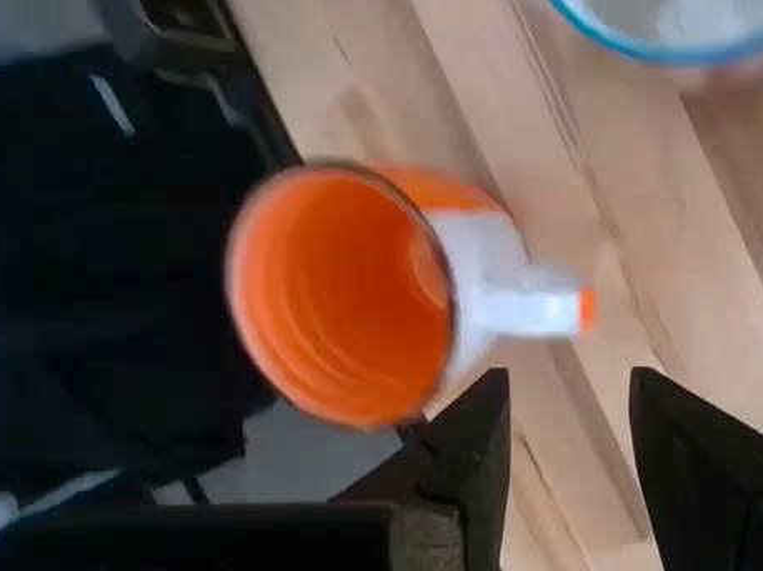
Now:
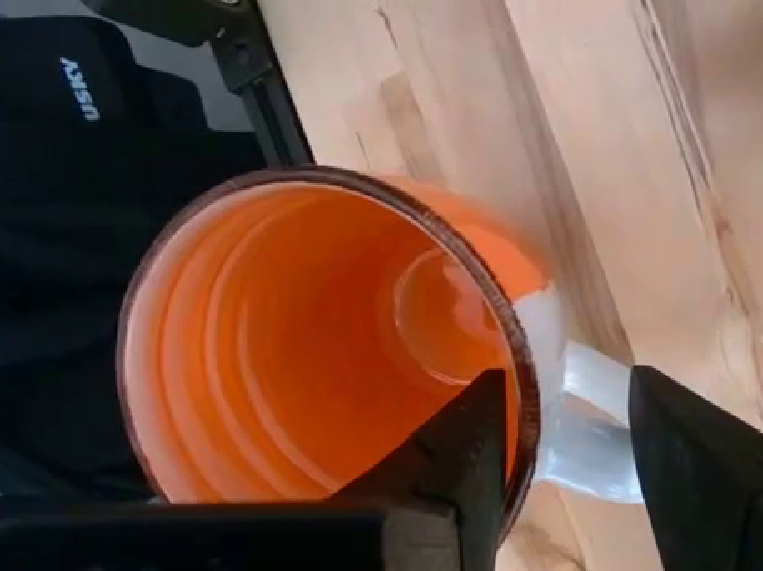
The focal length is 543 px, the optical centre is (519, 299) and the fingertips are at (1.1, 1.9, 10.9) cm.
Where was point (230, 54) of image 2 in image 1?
[225, 78]
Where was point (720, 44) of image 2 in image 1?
[577, 45]
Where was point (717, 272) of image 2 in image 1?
[592, 211]
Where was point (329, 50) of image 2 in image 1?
[301, 71]
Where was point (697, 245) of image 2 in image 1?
[575, 191]
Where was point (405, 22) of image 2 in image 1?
[355, 46]
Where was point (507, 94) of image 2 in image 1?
[428, 87]
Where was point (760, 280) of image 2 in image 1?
[621, 213]
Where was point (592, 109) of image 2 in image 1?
[490, 94]
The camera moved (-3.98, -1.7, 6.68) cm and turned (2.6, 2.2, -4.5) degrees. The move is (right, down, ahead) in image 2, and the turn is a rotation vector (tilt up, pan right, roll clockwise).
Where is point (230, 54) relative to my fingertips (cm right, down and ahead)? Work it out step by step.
Match in image 1: (225, 78)
Lens distortion: small
With the camera's turn undone = (225, 78) rotated by (-2.6, -2.2, 4.5) degrees = (221, 79)
Shift in y = 79 − 54 = 25 px
Pixels from centre = 79 − 299 = -220 px
Depth = (focal length × move down − pixels from centre × move ahead) ÷ shift = (543 × (-1.7) − (-220) × 6.68) ÷ 25 = (-923.1 − (-1469.6)) ÷ 25 = 546.5 ÷ 25 = 21.9 cm
Right of the camera ≈ -11.8 cm
Down from the camera ≈ -10.0 cm
Offset = (right, down, depth) − fingertips = (-11.8, -10.0, 21.9) − (1.1, 1.9, 10.9) = (-12.9, -11.9, 11.0) cm
Is that point where the fingertips would close? no
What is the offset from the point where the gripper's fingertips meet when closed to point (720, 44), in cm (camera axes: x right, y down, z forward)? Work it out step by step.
Match in image 1: (577, 45)
Lens distortion: small
With the camera's turn undone = (577, 45) rotated by (-2.6, -2.2, 4.5) degrees = (573, 80)
Shift in x = 573 − 720 = -147 px
Pixels from centre = 573 − 519 = 54 px
Depth = (focal length × move right − pixels from centre × move ahead) ÷ shift = (543 × (-3.98) − 54 × 6.68) ÷ (-147) = (-2161.14 − 360.72) ÷ (-147) = -2521.86 ÷ (-147) = 17.2 cm
Right of the camera = (x − centre x) × depth ÷ focal length = (720 − 519) × 17.2 ÷ 543 = 6.4 cm
Down from the camera = (y − centre y) × depth ÷ focal length = (44 − 299) × 17.2 ÷ 543 = -8.1 cm
Offset = (right, down, depth) − fingertips = (6.4, -8.1, 17.2) − (1.1, 1.9, 10.9) = (5.3, -10.0, 6.3) cm
Is that point where the fingertips would close? no
